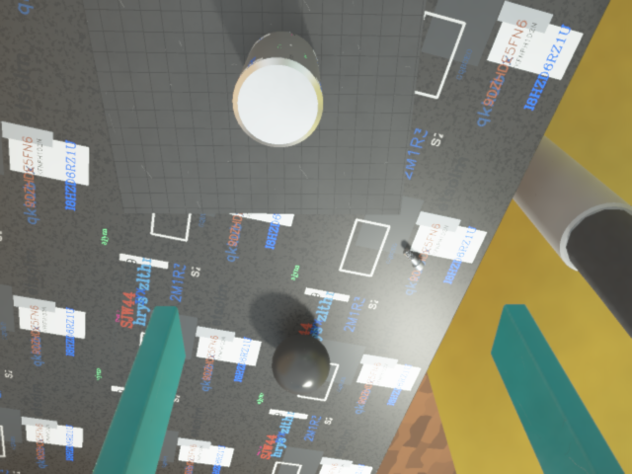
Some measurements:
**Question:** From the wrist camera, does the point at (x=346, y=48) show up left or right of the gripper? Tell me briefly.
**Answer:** Right for the point at (x=346, y=48).

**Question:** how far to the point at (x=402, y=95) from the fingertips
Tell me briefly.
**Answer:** approx 40.4 cm

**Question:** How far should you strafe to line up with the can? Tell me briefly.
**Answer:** From here, 2.5 cm left.

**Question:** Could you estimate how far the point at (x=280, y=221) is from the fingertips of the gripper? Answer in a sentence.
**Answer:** The point at (x=280, y=221) is 43.8 cm away.

